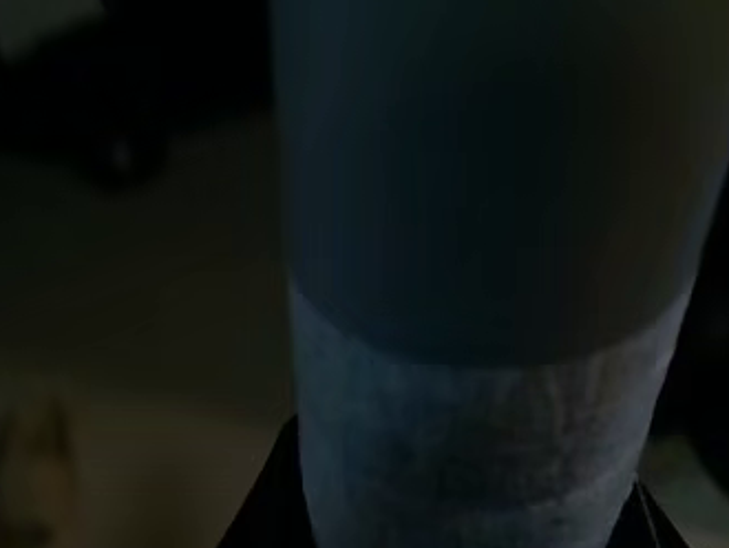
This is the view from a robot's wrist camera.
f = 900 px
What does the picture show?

A very dark close-up of a large, smooth, rounded object with a dark upper part and a paler grey lower band.

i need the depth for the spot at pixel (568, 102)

~1.8 inches

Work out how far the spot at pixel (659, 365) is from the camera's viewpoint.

~2.2 inches

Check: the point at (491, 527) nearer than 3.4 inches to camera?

Yes

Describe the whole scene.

The photo is very dark, and a rounded object that narrows towards the bottom fills much of the view. Its upper part is dark blue-grey, with a curved edge where a lighter, mottled grey band begins. Behind it are blurry black shapes and a dim brownish area, with a faint tan shape at the lower left.

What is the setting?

It is a dim place with a blurry brownish surface, too dark to identify.

